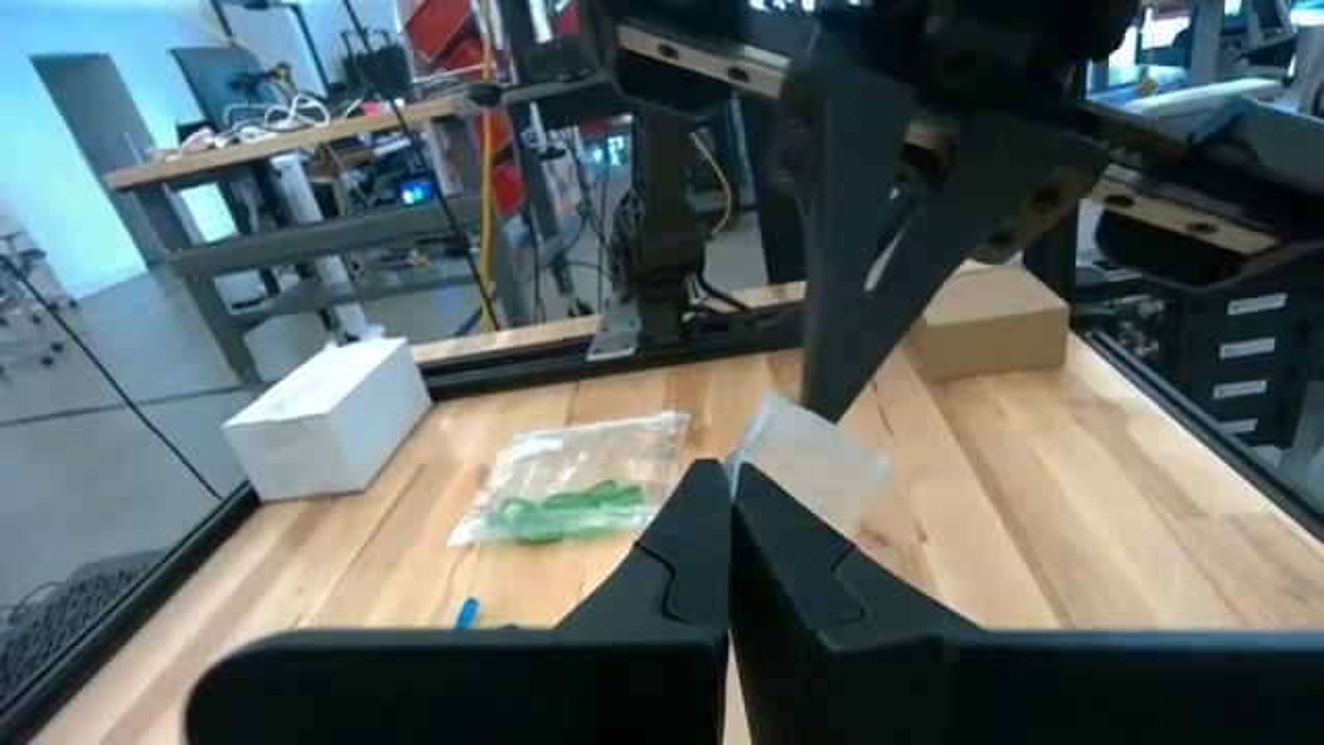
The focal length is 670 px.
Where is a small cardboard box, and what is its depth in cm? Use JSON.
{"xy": [315, 437], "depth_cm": 55.6}
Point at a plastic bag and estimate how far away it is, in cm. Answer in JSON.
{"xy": [582, 483], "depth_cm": 51.8}
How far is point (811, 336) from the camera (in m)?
0.164
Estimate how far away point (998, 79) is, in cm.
16.0
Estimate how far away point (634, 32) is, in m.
0.183
